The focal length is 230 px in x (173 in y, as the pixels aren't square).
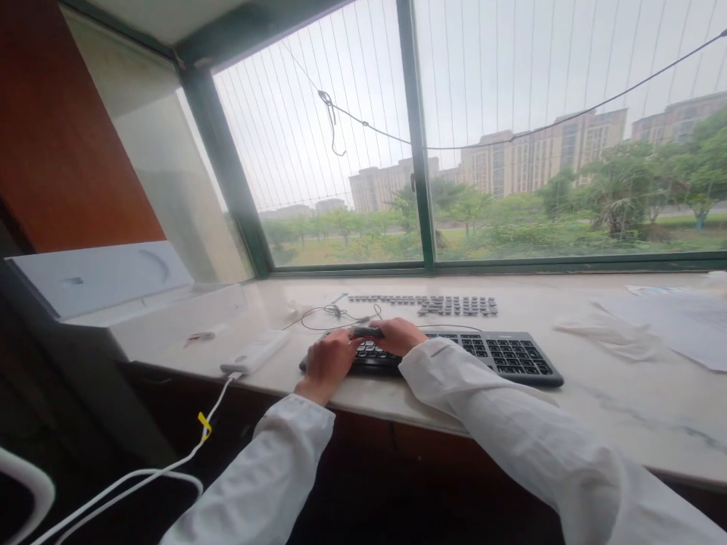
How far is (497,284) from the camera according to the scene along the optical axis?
781 mm

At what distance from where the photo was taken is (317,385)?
363mm

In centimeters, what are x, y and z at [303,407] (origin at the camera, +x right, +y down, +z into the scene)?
(-8.0, 24.3, 32.4)

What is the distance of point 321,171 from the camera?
3532mm

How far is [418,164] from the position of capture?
829 mm

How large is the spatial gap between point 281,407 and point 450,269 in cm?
83.2

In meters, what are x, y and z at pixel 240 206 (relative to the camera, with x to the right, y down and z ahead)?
(-0.630, -0.447, 1.230)

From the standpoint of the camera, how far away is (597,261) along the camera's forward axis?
0.81 meters

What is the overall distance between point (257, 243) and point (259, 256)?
0.09 metres

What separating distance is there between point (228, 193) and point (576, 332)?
148.1 centimetres

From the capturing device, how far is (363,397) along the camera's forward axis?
0.36 m

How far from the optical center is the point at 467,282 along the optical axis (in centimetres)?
84.9

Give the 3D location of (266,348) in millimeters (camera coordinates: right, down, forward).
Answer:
(-211, 220, 526)

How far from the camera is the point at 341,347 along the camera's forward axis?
0.39 m

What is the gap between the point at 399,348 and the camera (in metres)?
0.40

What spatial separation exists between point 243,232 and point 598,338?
145.3 centimetres

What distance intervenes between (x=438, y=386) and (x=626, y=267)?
95.0cm
